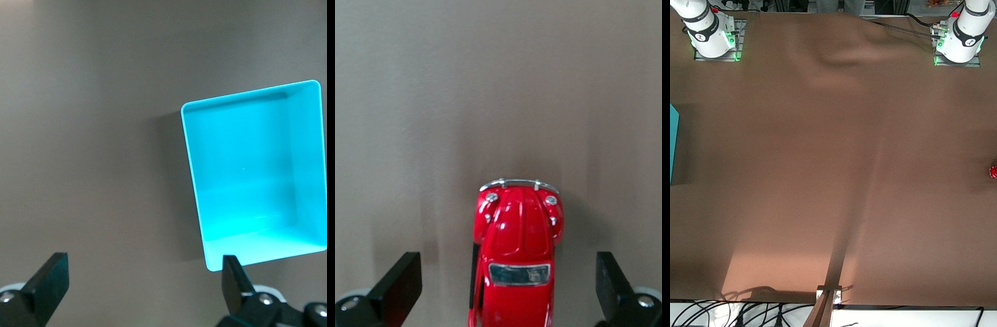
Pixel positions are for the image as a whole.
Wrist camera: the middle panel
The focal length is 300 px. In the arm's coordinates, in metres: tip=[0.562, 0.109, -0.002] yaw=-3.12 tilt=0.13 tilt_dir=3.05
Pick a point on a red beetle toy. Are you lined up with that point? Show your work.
Red beetle toy: pixel (514, 262)
Where the gripper would land: (509, 258)
Gap right in the picture ≈ 0.000 m
Gap up in the picture ≈ 0.016 m
Picture right, in the arm's axes = (cos(yaw), sin(yaw)) = (cos(-3.12), sin(-3.12)) = (-1.000, -0.022)
Picture up, in the arm's axes = (-sin(yaw), cos(yaw)) = (0.022, -1.000)
Move = gap right × picture right + gap up × picture up = 0.000 × (-1.000, -0.022) + 0.016 × (0.022, -1.000) = (0.000, -0.016) m
New position = tip + move = (0.562, 0.109) + (0.000, -0.016) = (0.562, 0.093) m
Length of the move = √(0.000² + (-0.016)²) = 0.016 m
Lined up (within 0.02 m)? 0.016 < 0.02, so yes
